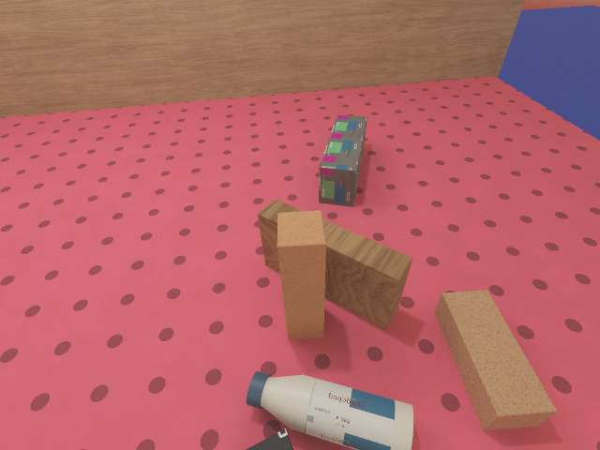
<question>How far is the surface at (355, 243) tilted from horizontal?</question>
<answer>Approx. 0 degrees</answer>
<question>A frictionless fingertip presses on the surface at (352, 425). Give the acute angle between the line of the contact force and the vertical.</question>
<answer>Approx. 32 degrees</answer>
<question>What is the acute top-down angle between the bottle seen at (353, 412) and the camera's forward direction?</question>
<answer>Approx. 72 degrees</answer>
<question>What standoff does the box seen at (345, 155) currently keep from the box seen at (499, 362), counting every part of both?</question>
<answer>Approx. 211 millimeters</answer>
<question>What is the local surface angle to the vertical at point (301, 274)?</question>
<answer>Approx. 0 degrees</answer>
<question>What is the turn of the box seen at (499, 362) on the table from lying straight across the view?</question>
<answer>Approx. 86 degrees</answer>
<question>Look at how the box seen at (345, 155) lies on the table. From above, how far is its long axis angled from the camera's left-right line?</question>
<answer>Approx. 77 degrees</answer>
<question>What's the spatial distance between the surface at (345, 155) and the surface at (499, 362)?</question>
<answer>Approx. 342 millimeters</answer>
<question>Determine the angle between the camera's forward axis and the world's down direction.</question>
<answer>Approx. 47 degrees</answer>
